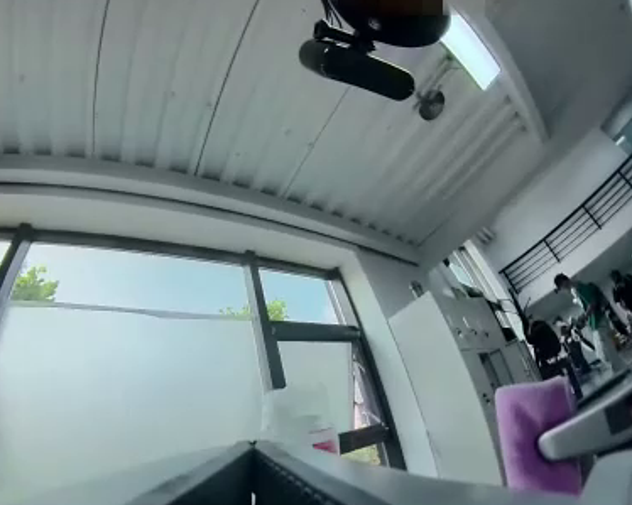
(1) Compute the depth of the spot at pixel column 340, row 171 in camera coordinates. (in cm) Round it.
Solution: That's 210 cm.
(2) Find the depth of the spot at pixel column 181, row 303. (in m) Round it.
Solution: It's 1.43 m away.
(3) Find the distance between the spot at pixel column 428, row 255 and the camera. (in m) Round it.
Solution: It's roughly 3.13 m from the lens.
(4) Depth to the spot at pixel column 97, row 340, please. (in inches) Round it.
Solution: 38 in or so.
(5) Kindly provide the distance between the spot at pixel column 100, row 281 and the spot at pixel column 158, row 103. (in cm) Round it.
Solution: 114 cm
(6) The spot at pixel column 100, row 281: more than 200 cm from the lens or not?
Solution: no
